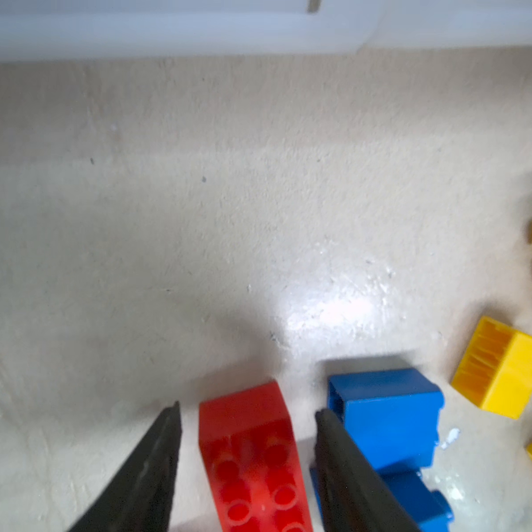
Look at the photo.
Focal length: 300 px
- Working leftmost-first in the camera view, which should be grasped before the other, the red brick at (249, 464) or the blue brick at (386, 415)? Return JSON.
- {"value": "the red brick"}
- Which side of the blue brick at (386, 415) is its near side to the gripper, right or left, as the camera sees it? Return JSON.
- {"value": "left"}
